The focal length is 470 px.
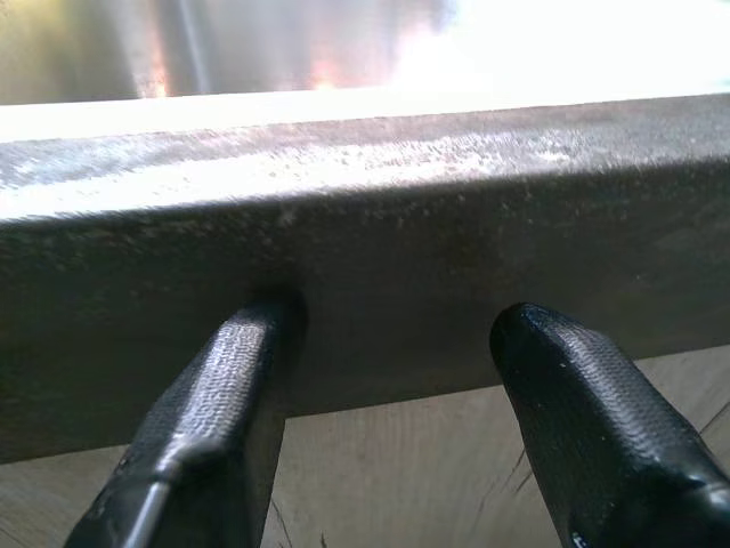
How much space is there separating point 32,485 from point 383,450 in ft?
0.420

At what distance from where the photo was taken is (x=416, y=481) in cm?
23.7

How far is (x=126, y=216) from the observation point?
7.9 cm

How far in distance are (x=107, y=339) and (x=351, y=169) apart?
62 millimetres

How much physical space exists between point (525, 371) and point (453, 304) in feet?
0.081

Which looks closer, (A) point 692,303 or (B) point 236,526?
(B) point 236,526

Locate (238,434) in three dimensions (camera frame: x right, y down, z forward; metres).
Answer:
(-0.017, 0.021, 0.061)

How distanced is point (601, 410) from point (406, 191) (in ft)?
0.155

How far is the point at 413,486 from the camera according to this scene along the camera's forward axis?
0.791 ft

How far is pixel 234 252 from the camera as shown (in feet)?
0.286

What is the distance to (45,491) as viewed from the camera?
16.3 cm

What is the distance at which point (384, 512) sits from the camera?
0.854 ft

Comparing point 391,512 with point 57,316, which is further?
point 391,512

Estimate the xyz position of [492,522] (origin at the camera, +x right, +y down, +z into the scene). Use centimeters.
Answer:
(8.0, 15.9, 29.9)

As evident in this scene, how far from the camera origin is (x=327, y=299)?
0.100 meters

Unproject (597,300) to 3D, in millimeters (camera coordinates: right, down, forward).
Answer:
(57, 6, 115)

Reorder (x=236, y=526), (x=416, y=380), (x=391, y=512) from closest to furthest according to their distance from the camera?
(x=236, y=526)
(x=416, y=380)
(x=391, y=512)

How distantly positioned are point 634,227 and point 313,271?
0.227 feet

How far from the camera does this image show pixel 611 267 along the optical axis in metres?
0.108

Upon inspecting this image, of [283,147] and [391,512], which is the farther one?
[391,512]

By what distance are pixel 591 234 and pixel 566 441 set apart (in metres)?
0.047

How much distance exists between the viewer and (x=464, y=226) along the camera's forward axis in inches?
3.61

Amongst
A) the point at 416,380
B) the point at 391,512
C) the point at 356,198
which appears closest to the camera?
the point at 356,198
